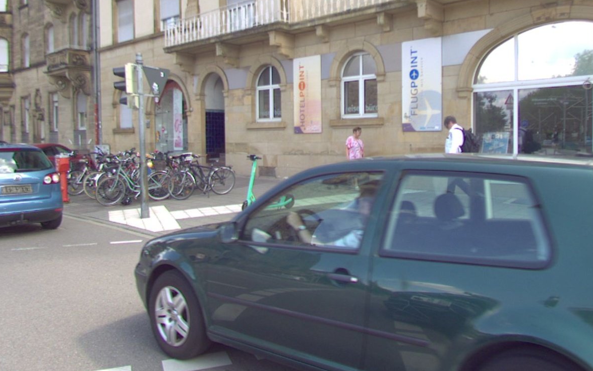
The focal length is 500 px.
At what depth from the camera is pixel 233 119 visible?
56.5 ft

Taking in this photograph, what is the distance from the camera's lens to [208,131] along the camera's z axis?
1885 centimetres

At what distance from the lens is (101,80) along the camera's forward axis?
929 inches

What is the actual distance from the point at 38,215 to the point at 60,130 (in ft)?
68.8

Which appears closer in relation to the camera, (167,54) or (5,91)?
(167,54)

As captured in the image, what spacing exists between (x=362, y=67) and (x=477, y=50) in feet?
11.2

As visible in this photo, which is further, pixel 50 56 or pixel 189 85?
pixel 50 56

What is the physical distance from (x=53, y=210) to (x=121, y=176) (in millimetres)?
3923

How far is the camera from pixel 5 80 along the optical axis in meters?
31.4

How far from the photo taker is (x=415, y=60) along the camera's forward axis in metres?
12.2

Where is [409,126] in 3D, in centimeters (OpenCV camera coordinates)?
(286, -145, 1248)

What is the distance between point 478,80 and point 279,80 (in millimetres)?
9252

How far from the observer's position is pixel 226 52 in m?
16.4

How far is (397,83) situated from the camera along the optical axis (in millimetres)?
12626

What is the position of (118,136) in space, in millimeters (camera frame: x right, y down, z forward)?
(-7935, -2154, 22726)

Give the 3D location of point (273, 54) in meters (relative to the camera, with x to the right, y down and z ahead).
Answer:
(-0.71, -4.00, 15.63)

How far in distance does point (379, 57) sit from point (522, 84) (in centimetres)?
371

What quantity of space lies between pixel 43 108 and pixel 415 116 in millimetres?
23748

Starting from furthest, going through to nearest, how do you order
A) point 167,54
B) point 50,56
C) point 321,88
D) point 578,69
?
point 50,56, point 167,54, point 321,88, point 578,69

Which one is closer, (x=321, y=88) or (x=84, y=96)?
(x=321, y=88)

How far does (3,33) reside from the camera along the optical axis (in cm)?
3122

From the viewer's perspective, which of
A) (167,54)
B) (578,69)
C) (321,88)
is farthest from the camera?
(167,54)

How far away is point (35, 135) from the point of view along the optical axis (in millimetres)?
29889
